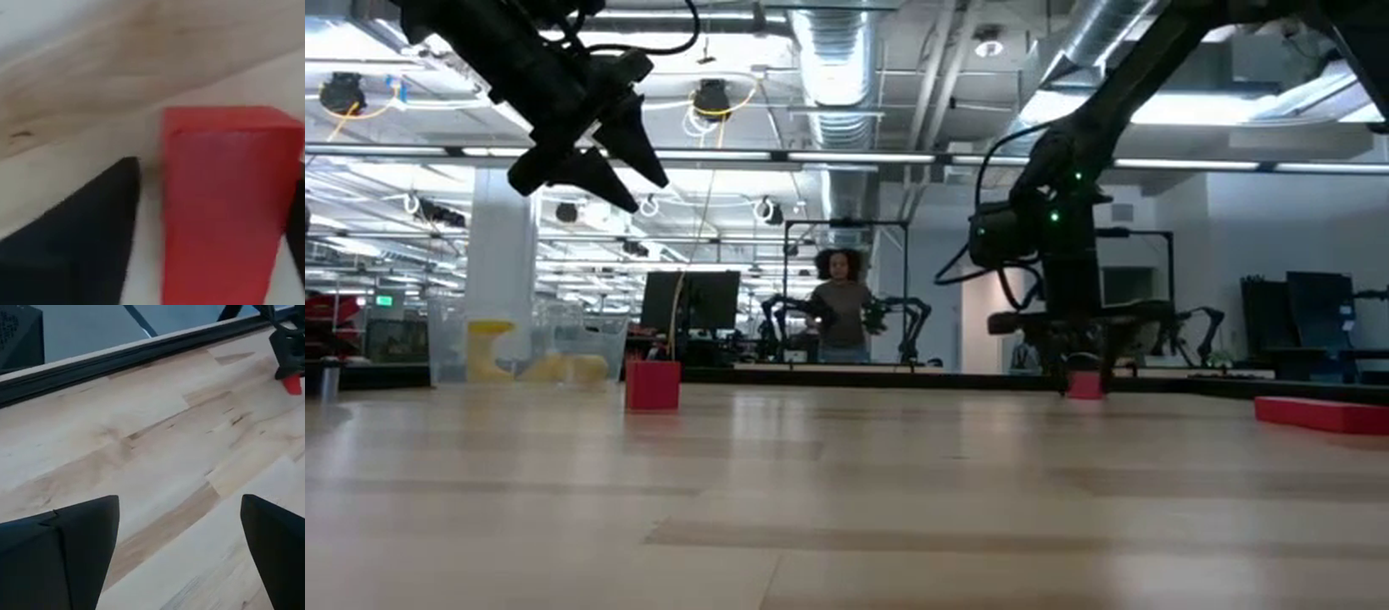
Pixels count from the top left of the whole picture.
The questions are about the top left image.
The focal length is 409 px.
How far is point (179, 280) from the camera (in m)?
0.097
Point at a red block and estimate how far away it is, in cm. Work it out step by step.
Location: (228, 193)
Opposite edges: (163, 209), (289, 209)
Size in the image = 289 - 163 = 126 px
Physical size ~ 2.8 cm
Depth = focal length * physical size / size in the image = 409 * 2.8 / 126 = 9.1 cm
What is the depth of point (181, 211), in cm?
8.9
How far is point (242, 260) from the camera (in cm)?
9.6
